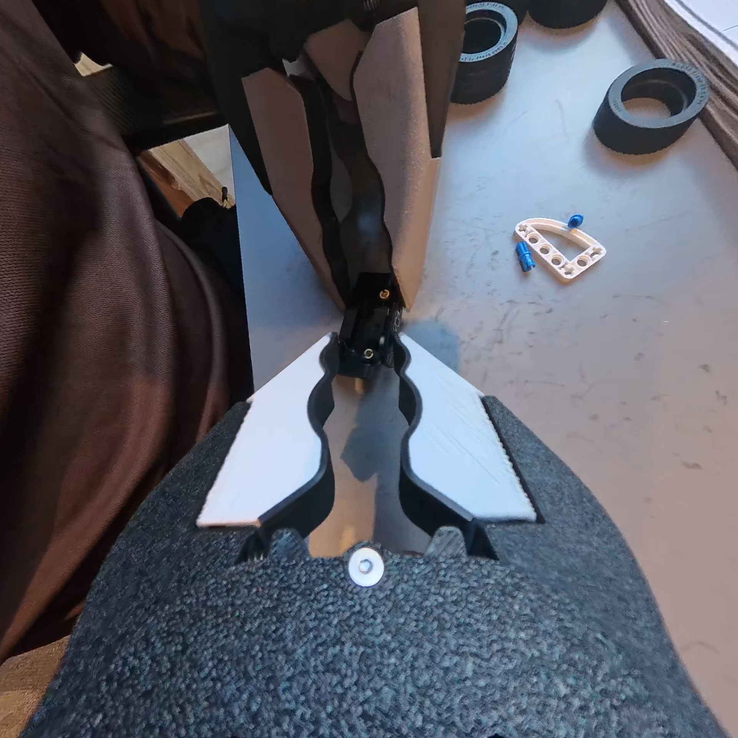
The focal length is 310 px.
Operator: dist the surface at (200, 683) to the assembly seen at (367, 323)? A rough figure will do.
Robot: ~14 centimeters
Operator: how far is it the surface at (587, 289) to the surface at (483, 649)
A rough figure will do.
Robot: ~16 centimeters
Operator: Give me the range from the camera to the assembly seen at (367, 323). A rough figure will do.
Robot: ~16 centimeters
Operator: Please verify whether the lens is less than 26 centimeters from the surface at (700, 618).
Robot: yes
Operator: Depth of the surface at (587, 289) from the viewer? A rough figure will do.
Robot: ~15 centimeters
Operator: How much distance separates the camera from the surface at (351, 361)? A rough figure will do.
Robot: ~16 centimeters
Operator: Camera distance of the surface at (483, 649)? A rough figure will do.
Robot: ~4 centimeters
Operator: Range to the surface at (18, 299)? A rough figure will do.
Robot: ~14 centimeters
